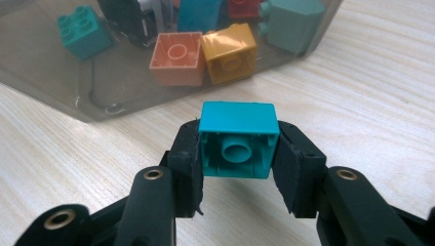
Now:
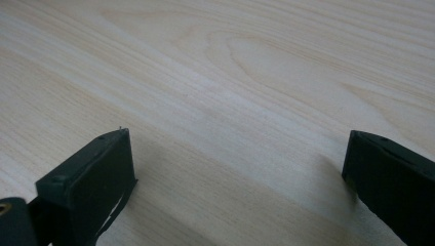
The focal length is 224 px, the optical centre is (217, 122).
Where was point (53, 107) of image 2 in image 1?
out of view
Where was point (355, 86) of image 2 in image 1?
out of view
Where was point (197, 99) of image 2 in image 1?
out of view
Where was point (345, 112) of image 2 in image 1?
out of view
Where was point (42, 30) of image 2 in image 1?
hidden
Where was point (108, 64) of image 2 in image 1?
hidden
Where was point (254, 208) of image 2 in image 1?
out of view
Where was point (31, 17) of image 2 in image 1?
hidden
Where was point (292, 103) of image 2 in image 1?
out of view
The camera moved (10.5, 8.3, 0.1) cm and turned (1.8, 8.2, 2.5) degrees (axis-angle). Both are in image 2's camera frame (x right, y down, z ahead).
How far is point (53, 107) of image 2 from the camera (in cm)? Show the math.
Same point in image 1: out of view, so can't triangulate
Depth by eye: about 11.4 cm
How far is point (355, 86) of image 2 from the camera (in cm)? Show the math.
Same point in image 1: out of view, so can't triangulate
Depth by eye: about 11.8 cm
